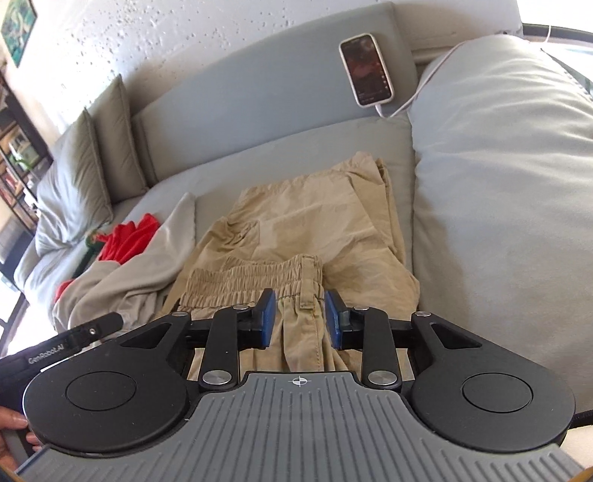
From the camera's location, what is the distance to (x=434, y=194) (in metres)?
0.29

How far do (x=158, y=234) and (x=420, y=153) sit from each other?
468 millimetres

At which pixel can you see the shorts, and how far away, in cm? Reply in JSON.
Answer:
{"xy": [315, 221], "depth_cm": 32.0}

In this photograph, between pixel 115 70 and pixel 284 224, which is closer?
pixel 284 224

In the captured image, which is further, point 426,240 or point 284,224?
point 284,224

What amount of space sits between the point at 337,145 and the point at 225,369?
496 mm

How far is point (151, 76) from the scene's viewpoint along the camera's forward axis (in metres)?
0.79

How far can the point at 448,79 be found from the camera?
38.2 cm

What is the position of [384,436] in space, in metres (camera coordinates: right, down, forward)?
(0.016, 0.036, 0.041)

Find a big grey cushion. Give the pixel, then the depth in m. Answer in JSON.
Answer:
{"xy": [503, 165], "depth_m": 0.218}

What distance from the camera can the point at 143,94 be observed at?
0.86 m

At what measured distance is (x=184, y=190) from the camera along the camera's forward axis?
2.189 feet

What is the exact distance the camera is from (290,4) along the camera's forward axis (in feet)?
1.77

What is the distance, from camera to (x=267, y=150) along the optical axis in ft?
2.03

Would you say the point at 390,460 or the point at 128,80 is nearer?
the point at 390,460

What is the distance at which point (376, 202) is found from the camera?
1.036ft

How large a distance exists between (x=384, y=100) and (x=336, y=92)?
111 mm

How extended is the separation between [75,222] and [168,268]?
0.84m

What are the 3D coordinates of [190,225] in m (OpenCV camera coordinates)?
(-0.202, -0.028, 0.510)
